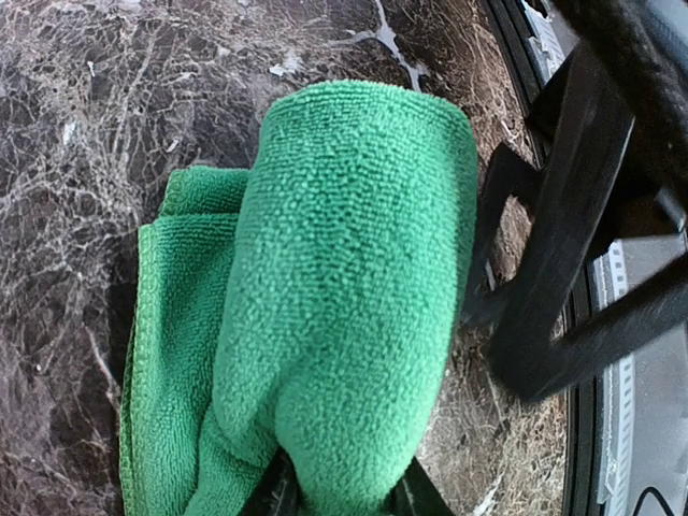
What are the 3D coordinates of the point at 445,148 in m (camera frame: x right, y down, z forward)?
(0.022, -0.022, 0.070)

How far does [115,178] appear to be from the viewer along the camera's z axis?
0.107 m

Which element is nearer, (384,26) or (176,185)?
(176,185)

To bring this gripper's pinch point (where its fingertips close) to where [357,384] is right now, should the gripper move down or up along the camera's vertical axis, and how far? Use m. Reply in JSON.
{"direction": "up", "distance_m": 0.031}

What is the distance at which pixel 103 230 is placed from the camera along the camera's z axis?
103 millimetres

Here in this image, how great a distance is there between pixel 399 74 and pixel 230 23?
8.8cm

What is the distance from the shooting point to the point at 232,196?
11.6 cm

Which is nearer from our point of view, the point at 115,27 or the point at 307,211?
the point at 307,211

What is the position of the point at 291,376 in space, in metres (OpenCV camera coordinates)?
(-0.008, 0.023, 0.070)

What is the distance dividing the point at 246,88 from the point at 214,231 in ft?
0.213

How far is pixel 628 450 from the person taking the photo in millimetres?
225

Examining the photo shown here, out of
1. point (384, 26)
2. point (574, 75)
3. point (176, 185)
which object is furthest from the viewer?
point (384, 26)

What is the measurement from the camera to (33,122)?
0.312 ft

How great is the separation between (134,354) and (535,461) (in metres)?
0.211

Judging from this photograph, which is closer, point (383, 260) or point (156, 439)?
point (383, 260)

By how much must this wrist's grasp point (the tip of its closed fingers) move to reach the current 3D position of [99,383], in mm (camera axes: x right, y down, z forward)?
(-75, -16, 2)

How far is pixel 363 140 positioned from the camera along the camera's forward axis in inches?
2.64

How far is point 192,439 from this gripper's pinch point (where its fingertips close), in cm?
4.4

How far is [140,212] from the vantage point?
0.109 meters

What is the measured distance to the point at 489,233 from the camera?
142 mm

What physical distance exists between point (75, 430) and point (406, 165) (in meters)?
0.120

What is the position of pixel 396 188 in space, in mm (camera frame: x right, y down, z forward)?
(11, -13, 67)

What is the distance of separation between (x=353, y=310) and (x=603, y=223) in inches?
4.74

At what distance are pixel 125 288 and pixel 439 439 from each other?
13.7cm

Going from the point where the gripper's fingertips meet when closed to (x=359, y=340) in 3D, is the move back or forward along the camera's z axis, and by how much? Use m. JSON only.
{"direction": "back", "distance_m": 0.026}

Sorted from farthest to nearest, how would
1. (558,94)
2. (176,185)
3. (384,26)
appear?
(384,26) > (176,185) > (558,94)

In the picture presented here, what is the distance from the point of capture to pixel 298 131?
0.229ft
